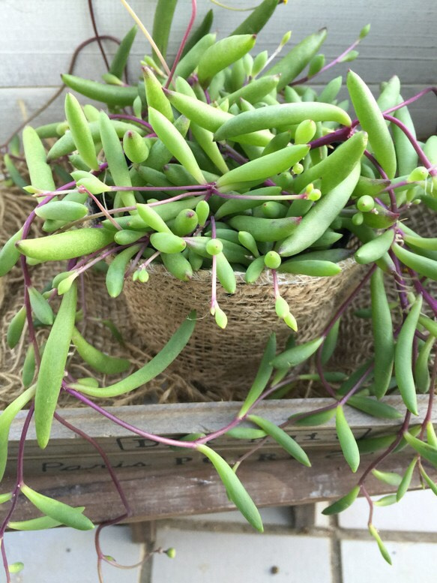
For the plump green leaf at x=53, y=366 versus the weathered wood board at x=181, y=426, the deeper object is the weathered wood board.
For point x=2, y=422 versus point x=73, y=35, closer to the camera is point x=2, y=422.
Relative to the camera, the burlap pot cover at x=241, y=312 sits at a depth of 27.2 cm.
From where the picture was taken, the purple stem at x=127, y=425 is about 26.4 cm away.
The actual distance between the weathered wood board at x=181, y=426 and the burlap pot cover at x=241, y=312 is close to 4.8 cm.
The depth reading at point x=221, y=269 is 23.7 cm.
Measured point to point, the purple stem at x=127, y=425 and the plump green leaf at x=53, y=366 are 3.7 cm apart.
